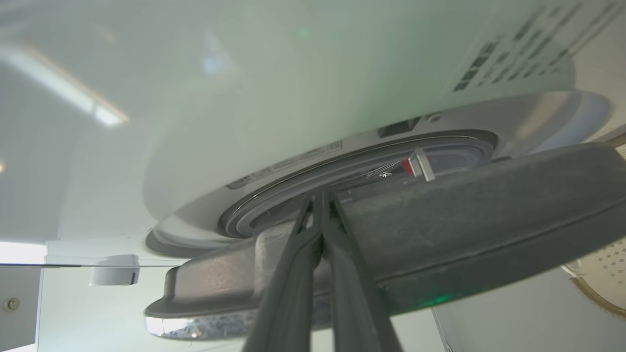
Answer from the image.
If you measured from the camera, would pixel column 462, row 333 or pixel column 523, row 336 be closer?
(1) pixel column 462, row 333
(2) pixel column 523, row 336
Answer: 2
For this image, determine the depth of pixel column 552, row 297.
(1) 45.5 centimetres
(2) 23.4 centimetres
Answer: 1
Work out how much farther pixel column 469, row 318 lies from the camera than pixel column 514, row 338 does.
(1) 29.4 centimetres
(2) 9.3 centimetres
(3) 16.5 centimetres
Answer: 3
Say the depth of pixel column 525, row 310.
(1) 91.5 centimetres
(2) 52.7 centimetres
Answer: 2
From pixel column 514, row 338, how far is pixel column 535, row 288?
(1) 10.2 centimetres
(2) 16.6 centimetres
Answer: 2
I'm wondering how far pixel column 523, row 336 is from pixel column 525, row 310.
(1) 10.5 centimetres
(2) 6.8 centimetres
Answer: 2
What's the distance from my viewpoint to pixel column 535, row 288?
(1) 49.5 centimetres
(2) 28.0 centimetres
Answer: 1
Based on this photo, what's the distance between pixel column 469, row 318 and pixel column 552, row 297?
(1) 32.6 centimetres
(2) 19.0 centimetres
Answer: 1
